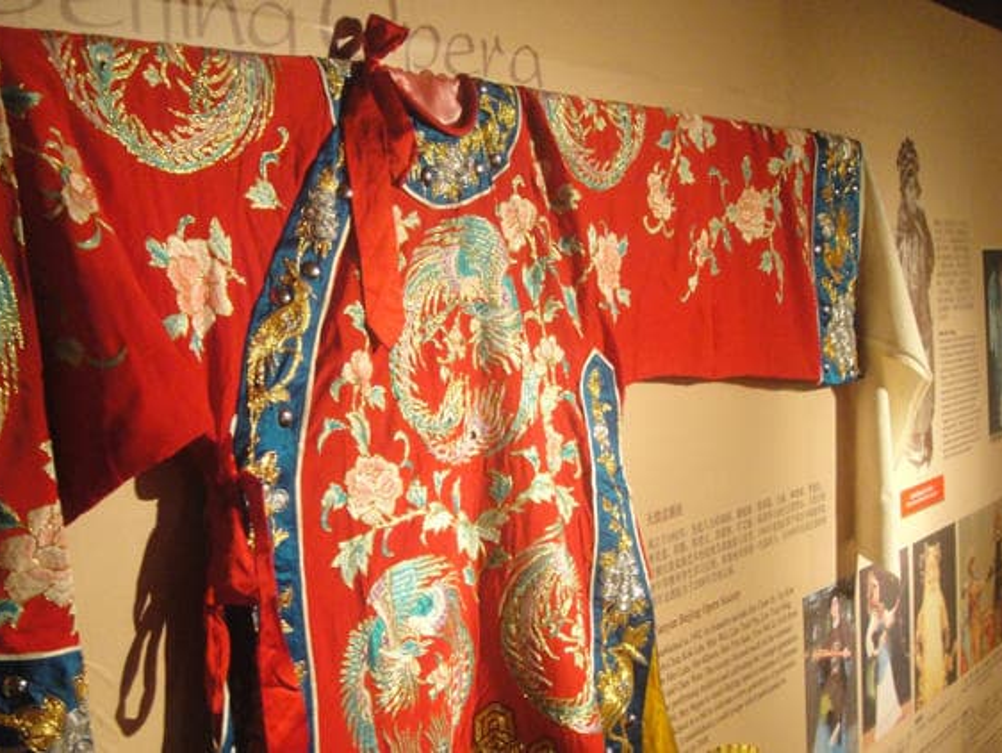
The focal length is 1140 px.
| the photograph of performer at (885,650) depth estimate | 2.12 m. |
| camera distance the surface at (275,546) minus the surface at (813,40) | -0.79 m. |
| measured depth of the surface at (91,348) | 1.04 m. |
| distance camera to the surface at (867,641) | 2.08 m. |
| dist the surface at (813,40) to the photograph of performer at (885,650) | 1.11 m. |
